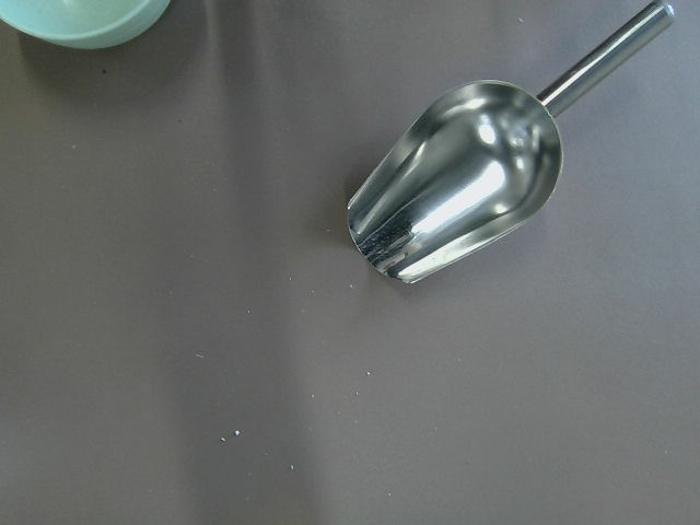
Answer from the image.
How far into the scene is the spot at (525, 380), counting from the camera?
35.5 centimeters
At what distance from the camera does the scoop located at (459, 181) appear?
33.3 centimeters
how far is it the spot at (45, 337) to the spot at (387, 104)
29.5 centimeters
